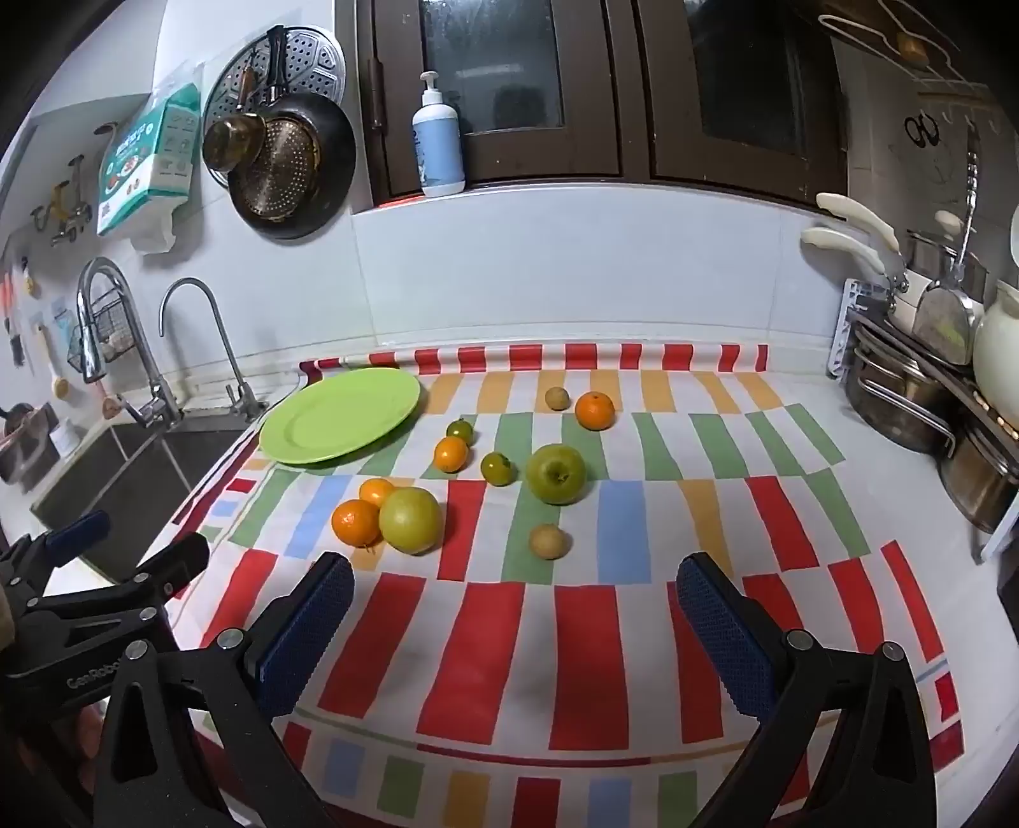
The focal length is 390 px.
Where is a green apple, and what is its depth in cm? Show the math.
Position in the image: (557, 472)
Edge pixels: (525, 474), (586, 474)
Size in pixels = 586 − 525 = 61 px
Actual size ≈ 4.9 cm
Distance from the camera = focal length × actual size / size in pixels = 390 × 4.9 / 61 = 31.3 cm
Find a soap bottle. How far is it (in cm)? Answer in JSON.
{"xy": [437, 125], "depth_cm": 37.3}
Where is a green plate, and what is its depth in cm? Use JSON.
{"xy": [337, 415], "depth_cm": 47.4}
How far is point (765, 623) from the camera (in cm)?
6.6
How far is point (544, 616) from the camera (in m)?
0.240
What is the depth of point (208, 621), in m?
0.226
